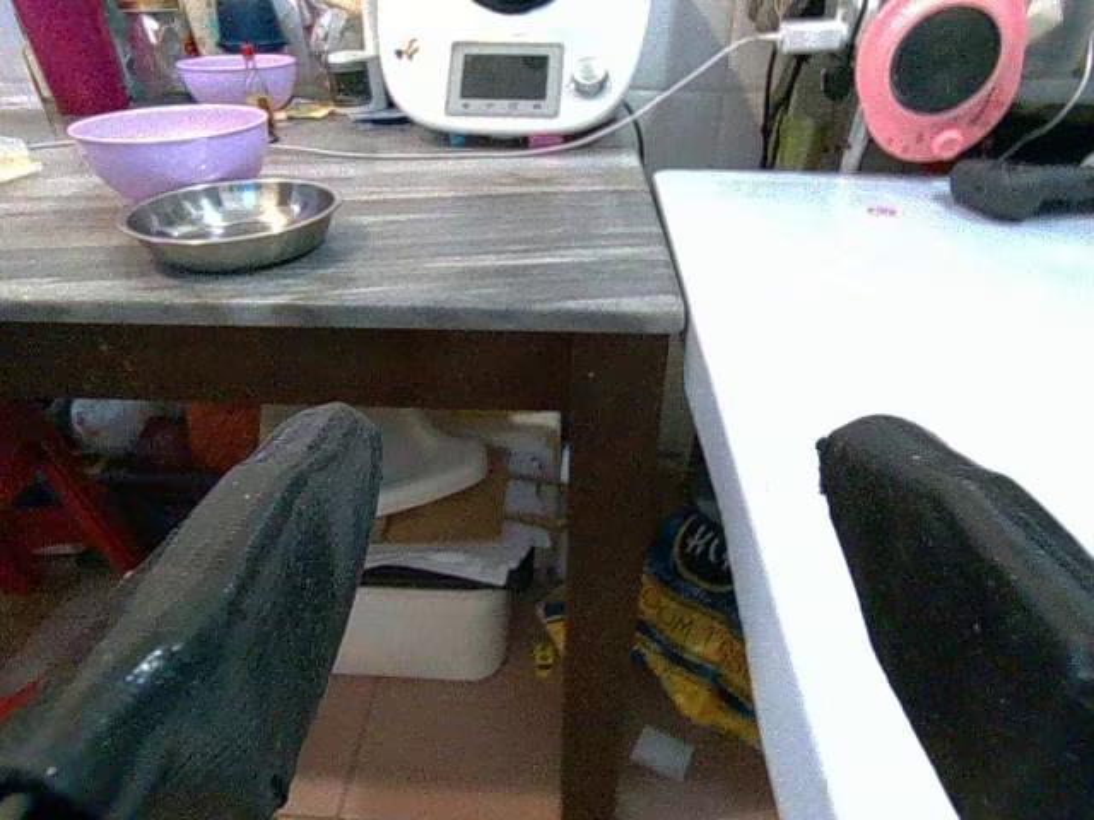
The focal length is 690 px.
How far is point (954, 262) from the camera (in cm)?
45.3
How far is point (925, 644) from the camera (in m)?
0.076
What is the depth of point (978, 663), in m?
0.068
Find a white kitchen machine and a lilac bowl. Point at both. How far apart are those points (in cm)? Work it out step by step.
White kitchen machine: pixel (472, 67), depth: about 72.0 cm
Lilac bowl: pixel (146, 152), depth: about 48.6 cm
Difference across the image: about 26.8 cm
Depth difference = 72.0 - 48.6 = 23.4 cm
Distance = sqrt(difference across the image^2 + depth difference^2) = sqrt(26.8^2 + 23.4^2) = 35.6 cm
